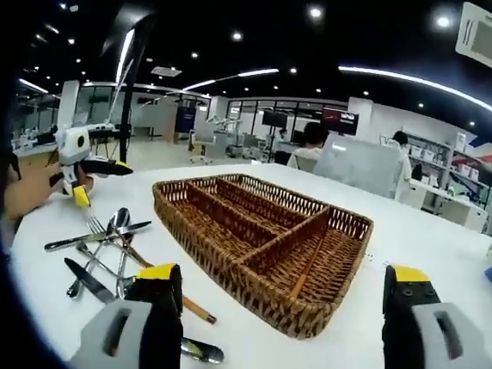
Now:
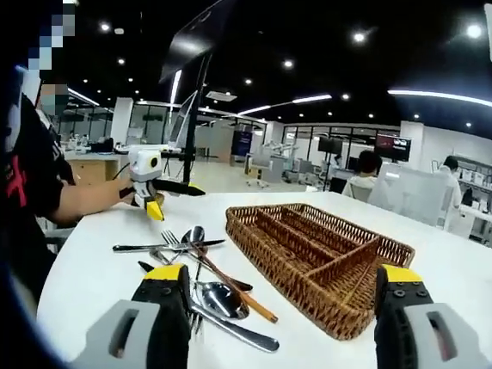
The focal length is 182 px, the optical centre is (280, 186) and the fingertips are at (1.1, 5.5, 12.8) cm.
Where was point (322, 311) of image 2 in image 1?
[269, 306]
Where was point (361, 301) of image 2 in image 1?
[318, 285]
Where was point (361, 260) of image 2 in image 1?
[311, 234]
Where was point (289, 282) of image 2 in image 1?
[222, 269]
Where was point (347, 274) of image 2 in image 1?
[296, 253]
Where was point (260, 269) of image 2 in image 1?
[190, 253]
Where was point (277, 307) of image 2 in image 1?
[213, 301]
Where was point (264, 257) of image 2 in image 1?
[191, 239]
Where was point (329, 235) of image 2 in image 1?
[271, 207]
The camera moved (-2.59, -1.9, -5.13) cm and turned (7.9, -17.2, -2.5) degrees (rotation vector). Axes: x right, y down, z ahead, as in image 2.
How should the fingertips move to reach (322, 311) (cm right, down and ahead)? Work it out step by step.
Match in image 1: (269, 306)
Lens distortion: too large to triangulate
Depth by eye ≈ 17.0 cm
Right of the camera ≈ 5.0 cm
Down from the camera ≈ 14.7 cm
Offset = (right, down, depth) − fingertips = (5.0, 14.7, 17.0) − (1.1, 5.5, 12.8) = (3.9, 9.2, 4.2) cm
Between the fingers? no
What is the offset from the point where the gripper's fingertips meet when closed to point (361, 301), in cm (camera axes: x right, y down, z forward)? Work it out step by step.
Match in image 1: (318, 285)
Lens distortion: too large to triangulate
Depth by eye ≈ 20.5 cm
Right of the camera ≈ 11.8 cm
Down from the camera ≈ 16.8 cm
Offset = (right, down, depth) − fingertips = (11.8, 16.8, 20.5) − (1.1, 5.5, 12.8) = (10.7, 11.3, 7.7) cm
Between the fingers? no
